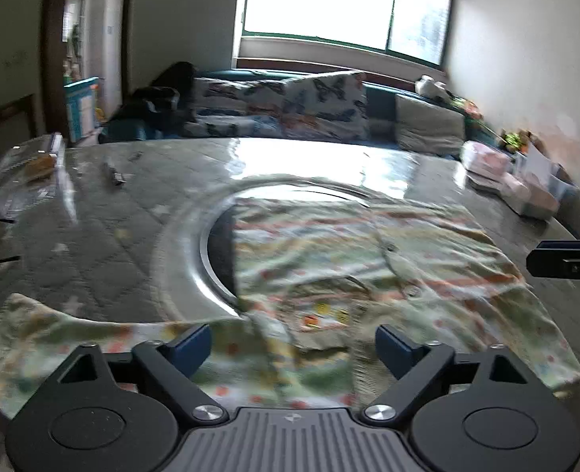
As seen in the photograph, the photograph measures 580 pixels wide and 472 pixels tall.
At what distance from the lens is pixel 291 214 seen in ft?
1.114

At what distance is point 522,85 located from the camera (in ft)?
4.601

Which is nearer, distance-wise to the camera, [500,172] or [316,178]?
[316,178]

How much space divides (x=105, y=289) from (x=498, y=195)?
66.3 cm

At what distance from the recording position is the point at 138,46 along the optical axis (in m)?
1.321

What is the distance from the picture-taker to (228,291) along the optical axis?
236mm

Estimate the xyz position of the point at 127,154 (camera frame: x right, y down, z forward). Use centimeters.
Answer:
(-29.6, -15.2, 46.7)

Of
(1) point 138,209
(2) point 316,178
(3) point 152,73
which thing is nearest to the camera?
(1) point 138,209

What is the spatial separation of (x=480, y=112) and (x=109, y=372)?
2.547m

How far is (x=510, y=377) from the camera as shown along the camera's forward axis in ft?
0.217

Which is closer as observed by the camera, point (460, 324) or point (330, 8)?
point (460, 324)

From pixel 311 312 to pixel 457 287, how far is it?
0.493ft

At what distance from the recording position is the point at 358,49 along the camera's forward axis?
2.048 m

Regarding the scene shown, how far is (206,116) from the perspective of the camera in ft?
5.197

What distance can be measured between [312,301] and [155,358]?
16.3 centimetres

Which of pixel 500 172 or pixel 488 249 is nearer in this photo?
pixel 488 249

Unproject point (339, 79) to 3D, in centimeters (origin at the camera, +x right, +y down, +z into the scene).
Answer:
(31.2, -100.9, 169.2)

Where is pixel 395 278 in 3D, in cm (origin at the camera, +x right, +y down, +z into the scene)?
(9.9, 3.9, 26.1)

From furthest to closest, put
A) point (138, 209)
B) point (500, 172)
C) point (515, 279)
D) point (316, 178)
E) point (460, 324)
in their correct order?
point (500, 172), point (316, 178), point (138, 209), point (515, 279), point (460, 324)

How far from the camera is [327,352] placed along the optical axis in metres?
0.188

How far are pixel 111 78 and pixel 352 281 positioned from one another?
4109 mm

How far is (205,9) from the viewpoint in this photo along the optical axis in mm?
1365

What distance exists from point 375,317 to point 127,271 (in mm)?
217
